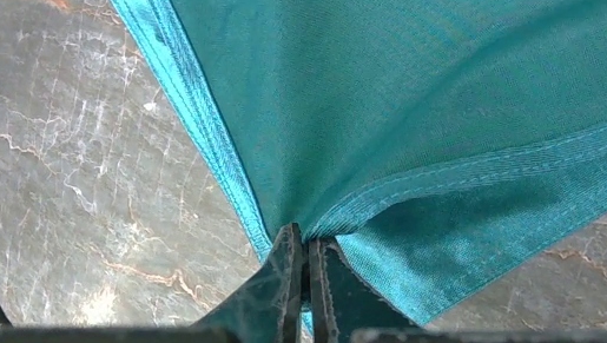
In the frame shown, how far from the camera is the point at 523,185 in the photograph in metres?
0.161

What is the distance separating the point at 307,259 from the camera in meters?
0.114

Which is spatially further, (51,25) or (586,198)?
(51,25)

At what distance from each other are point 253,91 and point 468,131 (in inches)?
3.39

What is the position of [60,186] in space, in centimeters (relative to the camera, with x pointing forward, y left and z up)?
(27.3, 12.9, -0.8)

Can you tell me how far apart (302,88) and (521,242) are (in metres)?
0.095

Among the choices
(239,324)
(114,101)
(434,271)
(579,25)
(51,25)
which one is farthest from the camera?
(51,25)

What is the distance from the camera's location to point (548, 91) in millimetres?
158

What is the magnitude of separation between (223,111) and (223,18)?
0.041 m

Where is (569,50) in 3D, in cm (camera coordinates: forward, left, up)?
(15.6, -8.3, 3.8)

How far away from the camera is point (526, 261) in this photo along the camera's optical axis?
164mm

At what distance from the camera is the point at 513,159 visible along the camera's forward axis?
0.159 meters

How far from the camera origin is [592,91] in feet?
0.502

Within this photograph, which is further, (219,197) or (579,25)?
(219,197)

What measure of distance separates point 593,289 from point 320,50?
0.406 ft

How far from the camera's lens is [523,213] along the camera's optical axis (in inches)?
6.41

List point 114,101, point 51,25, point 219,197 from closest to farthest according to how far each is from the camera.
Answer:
point 219,197 < point 114,101 < point 51,25

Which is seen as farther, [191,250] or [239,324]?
[191,250]

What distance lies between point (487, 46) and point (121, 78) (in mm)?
172

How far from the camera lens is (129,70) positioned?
249 millimetres

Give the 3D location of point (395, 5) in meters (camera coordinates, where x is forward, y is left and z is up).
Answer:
(0.183, -0.033, 0.060)

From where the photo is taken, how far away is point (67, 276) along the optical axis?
0.886 feet

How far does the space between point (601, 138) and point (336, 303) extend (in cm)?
11.0
